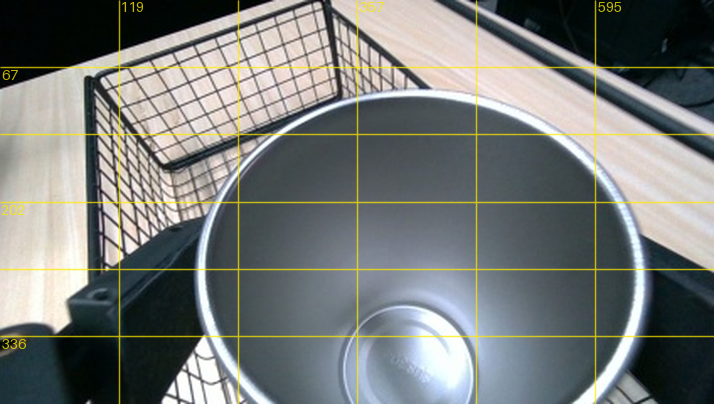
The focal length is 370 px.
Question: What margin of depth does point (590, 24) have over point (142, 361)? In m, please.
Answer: 1.180

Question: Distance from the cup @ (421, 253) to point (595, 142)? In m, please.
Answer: 0.191

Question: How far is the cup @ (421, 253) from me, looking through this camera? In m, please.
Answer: 0.111

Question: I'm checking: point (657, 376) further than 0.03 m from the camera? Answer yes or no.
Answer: yes

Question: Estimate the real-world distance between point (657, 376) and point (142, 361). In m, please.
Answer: 0.092

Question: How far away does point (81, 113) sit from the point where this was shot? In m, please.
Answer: 0.324

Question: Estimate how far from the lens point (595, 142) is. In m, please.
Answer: 0.236

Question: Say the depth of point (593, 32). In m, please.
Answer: 1.249

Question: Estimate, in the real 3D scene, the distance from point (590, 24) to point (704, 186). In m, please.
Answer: 1.339

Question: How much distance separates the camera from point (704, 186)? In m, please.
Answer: 0.206

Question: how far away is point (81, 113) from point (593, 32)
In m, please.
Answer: 1.494

